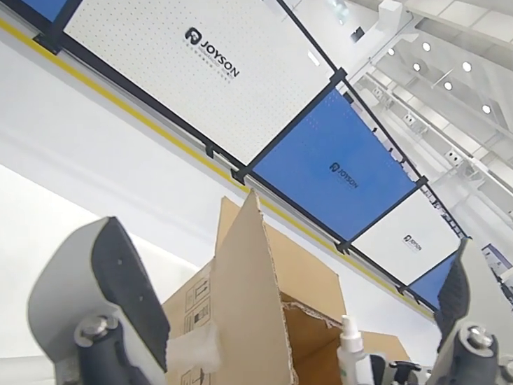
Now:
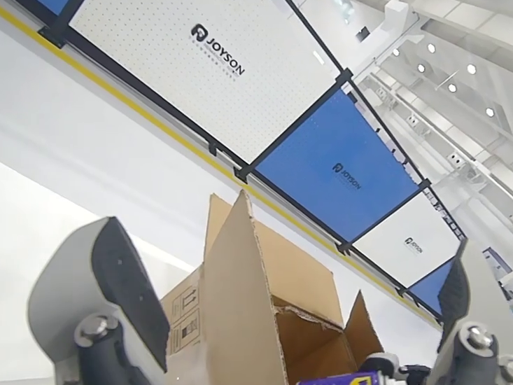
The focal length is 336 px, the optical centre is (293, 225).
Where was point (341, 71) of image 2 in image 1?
[335, 71]
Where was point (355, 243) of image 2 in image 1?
[354, 242]
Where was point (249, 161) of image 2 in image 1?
[246, 162]
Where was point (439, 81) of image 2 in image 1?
[434, 79]
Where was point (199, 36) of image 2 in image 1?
[193, 40]
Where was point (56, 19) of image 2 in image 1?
[51, 25]
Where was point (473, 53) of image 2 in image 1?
[468, 51]
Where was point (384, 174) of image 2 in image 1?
[381, 173]
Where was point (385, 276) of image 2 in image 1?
[385, 274]
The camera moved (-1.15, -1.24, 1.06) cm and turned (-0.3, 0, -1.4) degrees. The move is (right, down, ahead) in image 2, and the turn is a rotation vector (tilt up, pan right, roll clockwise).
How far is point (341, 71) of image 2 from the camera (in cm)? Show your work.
In image 1: (335, 71)
Lens distortion: small
Without the rotation = (335, 71) rotated by (0.3, 0, 1.4) degrees = (339, 70)
Parallax in x = 339 - 341 = -2 px, too small to triangulate
Estimated depth ≈ 238.5 cm
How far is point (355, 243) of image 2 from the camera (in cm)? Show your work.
In image 1: (354, 242)
Lens distortion: small
Without the rotation = (354, 242) rotated by (0.3, 0, 1.4) degrees = (354, 242)
Parallax in x = 354 - 355 = -1 px, too small to triangulate
Estimated depth ≈ 366.2 cm
